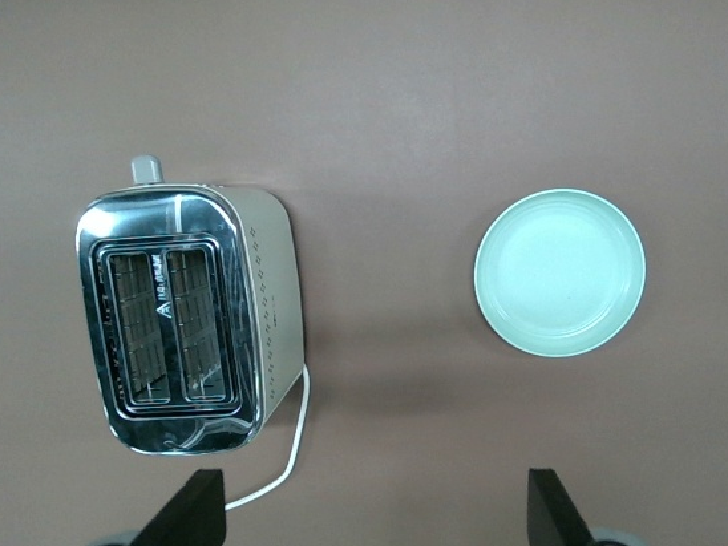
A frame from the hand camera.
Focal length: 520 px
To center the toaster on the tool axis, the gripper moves 19 cm to the left and 5 cm up.
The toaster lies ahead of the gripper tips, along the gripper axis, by 31 cm.
